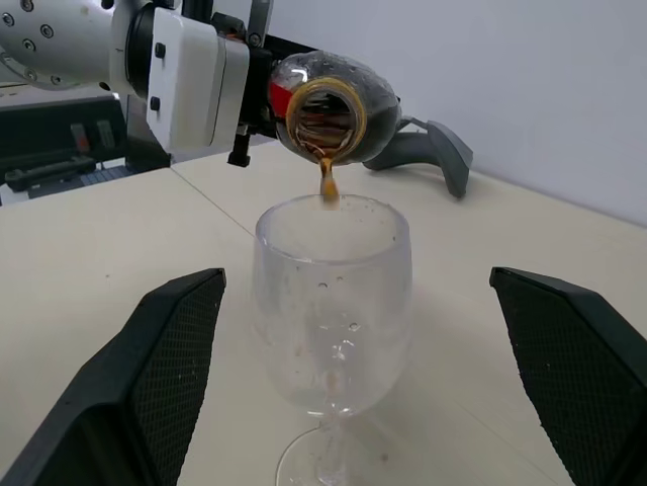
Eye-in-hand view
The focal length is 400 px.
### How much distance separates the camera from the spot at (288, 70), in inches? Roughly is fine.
7 in

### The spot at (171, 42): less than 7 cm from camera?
no

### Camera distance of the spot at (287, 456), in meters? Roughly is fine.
0.25 m

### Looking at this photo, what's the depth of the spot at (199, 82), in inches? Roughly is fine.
6 in

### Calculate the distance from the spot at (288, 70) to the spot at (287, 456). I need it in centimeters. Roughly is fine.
22 cm

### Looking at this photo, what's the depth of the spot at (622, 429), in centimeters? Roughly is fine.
6 cm

